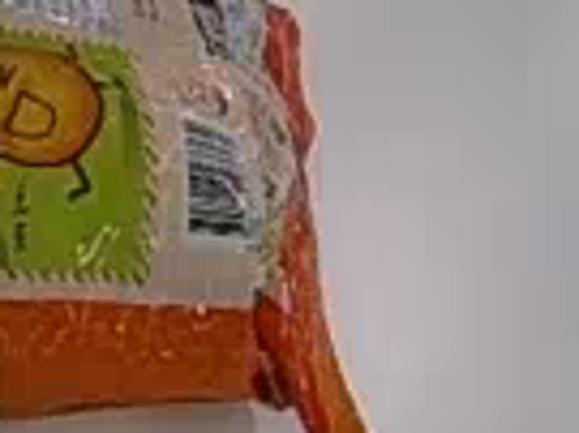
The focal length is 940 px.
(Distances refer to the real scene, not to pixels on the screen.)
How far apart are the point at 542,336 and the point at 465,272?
39 millimetres

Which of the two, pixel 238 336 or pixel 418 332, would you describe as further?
pixel 418 332

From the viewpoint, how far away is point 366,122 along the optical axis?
39.3cm

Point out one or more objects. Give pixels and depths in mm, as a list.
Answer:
- barcode (216, 177): 235 mm

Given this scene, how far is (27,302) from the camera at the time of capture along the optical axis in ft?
0.680

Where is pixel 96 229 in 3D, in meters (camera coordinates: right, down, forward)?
(-0.045, 0.003, 0.216)

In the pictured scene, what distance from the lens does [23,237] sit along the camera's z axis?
20.8 centimetres

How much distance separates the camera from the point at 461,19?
1.590 feet

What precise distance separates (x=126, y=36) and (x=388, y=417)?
0.145 m

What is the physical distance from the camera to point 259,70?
277mm

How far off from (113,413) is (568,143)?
0.289m

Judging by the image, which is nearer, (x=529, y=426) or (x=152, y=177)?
(x=152, y=177)

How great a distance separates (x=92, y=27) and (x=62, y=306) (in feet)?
0.251

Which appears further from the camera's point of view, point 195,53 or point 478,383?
point 478,383

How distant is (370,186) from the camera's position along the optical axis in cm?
36.8

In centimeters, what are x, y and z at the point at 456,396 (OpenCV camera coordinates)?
(5.7, 6.2, 32.0)

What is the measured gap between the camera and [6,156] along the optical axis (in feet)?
0.693

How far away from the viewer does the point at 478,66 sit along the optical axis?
462 mm
